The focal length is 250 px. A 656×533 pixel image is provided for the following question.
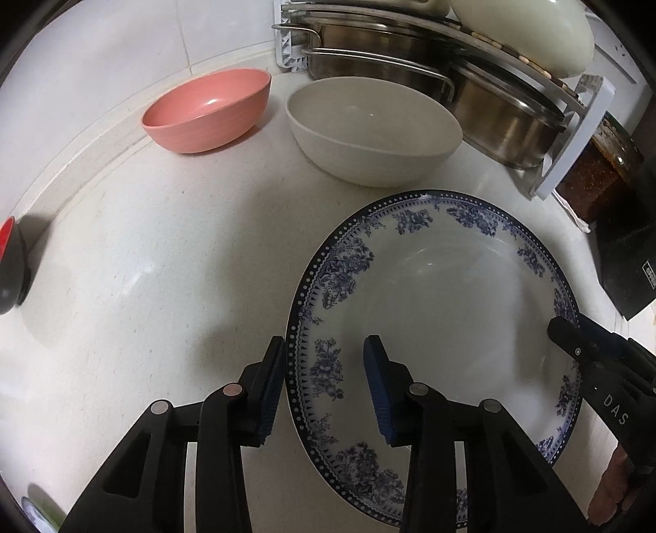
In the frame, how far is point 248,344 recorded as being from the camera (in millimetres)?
127

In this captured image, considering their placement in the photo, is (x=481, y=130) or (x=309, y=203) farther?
(x=481, y=130)

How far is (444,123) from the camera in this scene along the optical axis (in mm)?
153

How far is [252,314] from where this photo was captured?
0.441 feet

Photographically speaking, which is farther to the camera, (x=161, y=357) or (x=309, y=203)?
(x=309, y=203)

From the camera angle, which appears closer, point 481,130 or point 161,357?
point 161,357

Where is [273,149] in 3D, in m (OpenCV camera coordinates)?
(-0.045, -0.114, 0.198)

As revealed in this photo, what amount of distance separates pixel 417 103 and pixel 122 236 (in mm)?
273

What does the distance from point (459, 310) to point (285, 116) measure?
0.245 m

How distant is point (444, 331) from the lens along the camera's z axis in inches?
5.12

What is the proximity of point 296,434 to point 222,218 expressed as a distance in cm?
14.4

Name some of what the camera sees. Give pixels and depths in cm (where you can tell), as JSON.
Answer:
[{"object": "beige bowl", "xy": [373, 127], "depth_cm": 19.4}, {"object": "red-and-black bowl", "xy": [10, 267]}, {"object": "pink bowl", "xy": [209, 109]}, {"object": "blue-and-white plate", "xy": [443, 312], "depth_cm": 13.5}]

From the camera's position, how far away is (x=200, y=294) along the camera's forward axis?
0.138 metres

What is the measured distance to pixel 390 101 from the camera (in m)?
0.178

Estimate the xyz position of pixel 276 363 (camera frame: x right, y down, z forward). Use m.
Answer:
(-0.019, 0.034, 0.097)

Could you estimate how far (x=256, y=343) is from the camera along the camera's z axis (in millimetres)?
127

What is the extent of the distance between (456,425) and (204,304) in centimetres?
13.8

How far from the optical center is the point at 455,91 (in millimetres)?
190
